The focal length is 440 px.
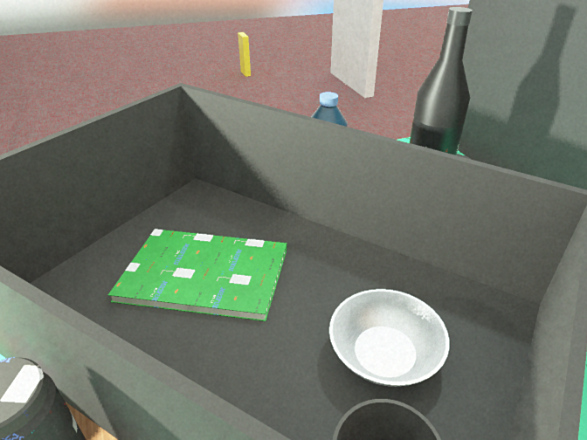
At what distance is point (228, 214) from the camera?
0.713 m

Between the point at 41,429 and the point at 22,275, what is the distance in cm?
31.5

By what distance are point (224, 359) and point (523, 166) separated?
0.628 meters

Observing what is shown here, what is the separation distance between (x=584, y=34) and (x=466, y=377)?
0.530 meters

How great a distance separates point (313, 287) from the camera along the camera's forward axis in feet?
1.903

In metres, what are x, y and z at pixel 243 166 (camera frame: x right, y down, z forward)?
(-0.080, -0.086, 0.719)

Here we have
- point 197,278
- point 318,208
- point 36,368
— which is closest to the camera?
point 36,368

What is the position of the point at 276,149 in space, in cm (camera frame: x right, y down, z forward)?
(-2.5, -10.4, 66.1)

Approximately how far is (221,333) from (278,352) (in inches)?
2.86

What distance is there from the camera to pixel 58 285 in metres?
0.591

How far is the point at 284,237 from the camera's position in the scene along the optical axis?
66.6 centimetres

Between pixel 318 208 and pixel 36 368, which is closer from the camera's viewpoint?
pixel 36 368

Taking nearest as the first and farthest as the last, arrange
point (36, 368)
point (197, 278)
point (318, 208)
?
point (36, 368)
point (197, 278)
point (318, 208)

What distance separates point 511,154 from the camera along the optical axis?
2.652ft

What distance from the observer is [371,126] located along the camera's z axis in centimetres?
268.5

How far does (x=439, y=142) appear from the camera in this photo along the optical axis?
25.35 inches

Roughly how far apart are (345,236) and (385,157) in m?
0.151

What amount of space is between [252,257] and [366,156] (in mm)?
204

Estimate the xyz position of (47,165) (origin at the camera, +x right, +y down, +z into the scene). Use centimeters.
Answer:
(-29.9, -6.7, 56.2)

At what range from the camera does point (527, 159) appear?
77.6cm

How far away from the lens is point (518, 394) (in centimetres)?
45.1
